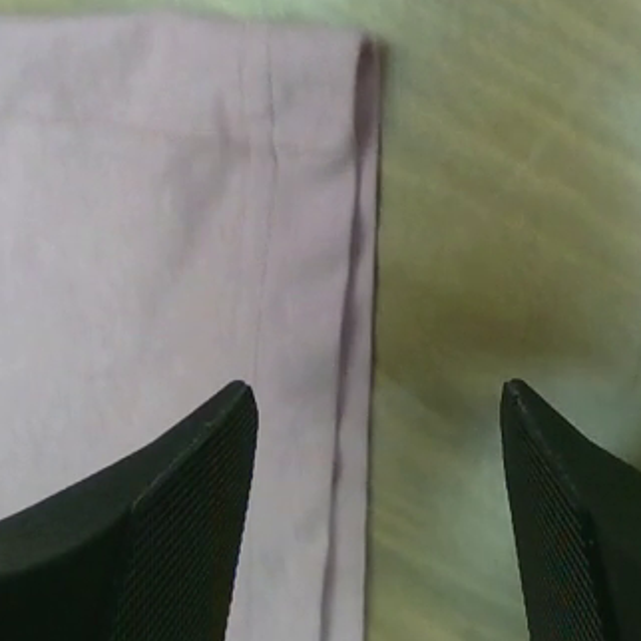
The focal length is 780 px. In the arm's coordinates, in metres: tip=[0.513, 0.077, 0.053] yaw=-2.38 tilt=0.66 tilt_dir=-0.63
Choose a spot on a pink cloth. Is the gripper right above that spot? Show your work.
Pink cloth: pixel (44, 229)
Where the gripper would land: (399, 347)
Gap right in the picture ~ -0.086 m
Gap up in the picture ~ 0.027 m
Picture right, in the arm's axes = (cos(yaw), sin(yaw)) = (cos(-2.38), sin(-2.38)) = (-0.724, -0.690)
Picture up, in the arm's axes = (-sin(yaw), cos(yaw)) = (0.690, -0.724)
Move = gap right * picture right + gap up * picture up = -0.086 * (-0.724, -0.690) + 0.027 * (0.690, -0.724) = (0.081, 0.040) m
New position = tip + move = (0.513, 0.077) + (0.081, 0.040) = (0.594, 0.117) m
Length of the move = sqrt(0.081**2 + 0.040**2) = 0.090 m
Lined up (within 0.02 m)? 0.090 >= 0.02, so no
